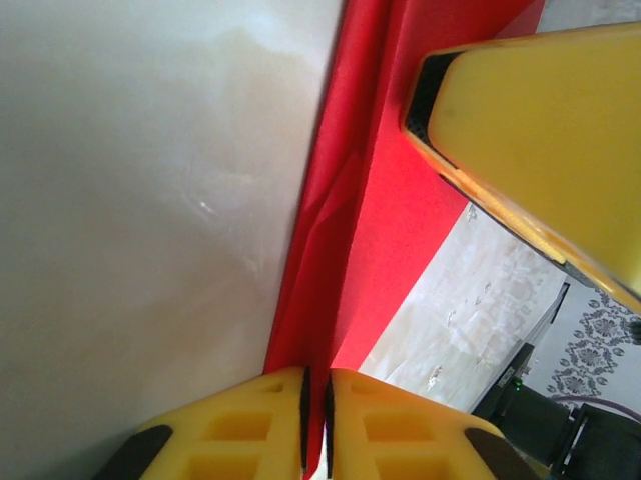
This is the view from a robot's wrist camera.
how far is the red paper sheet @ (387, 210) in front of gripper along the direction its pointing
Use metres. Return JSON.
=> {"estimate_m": 0.020}
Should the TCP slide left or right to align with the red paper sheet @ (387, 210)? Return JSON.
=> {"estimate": "right"}
